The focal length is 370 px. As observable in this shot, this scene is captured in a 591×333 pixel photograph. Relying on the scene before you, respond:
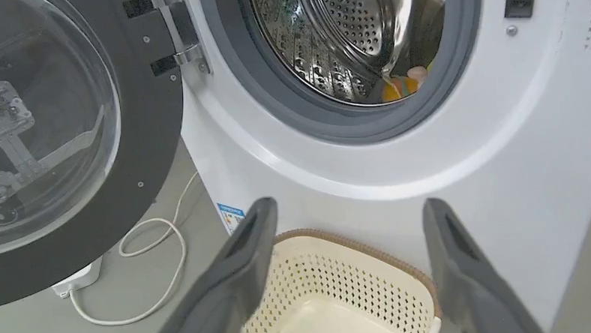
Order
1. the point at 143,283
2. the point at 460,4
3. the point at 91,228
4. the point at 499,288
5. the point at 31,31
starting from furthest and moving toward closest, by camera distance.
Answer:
the point at 143,283 > the point at 91,228 > the point at 31,31 > the point at 460,4 > the point at 499,288

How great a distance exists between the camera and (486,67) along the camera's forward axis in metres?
0.342

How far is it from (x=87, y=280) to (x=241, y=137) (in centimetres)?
55.1

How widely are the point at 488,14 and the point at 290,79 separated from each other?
311mm

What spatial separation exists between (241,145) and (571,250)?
1.550ft

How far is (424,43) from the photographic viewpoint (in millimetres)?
741

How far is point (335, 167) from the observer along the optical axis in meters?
0.531

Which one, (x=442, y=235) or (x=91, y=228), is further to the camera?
(x=91, y=228)

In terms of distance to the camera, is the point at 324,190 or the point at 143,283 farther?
the point at 143,283

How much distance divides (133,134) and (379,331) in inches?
18.67

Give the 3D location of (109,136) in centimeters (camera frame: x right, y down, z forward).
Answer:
(-22.9, -3.6, 48.5)

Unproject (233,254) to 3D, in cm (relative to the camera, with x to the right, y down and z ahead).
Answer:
(-1.5, 2.1, 9.0)

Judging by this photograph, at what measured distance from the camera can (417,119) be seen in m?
0.415

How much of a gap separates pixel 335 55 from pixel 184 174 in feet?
2.051

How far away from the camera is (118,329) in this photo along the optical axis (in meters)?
0.737

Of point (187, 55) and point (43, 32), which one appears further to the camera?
point (187, 55)

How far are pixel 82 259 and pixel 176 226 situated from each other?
0.463 m

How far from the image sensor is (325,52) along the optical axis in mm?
794

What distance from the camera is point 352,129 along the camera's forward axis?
0.477 meters

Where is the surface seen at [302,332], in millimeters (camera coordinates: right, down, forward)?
(11, 286, 620)

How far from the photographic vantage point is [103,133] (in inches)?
18.84

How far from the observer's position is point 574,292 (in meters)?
0.552

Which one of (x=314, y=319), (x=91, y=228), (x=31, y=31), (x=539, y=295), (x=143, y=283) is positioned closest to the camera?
(x=31, y=31)
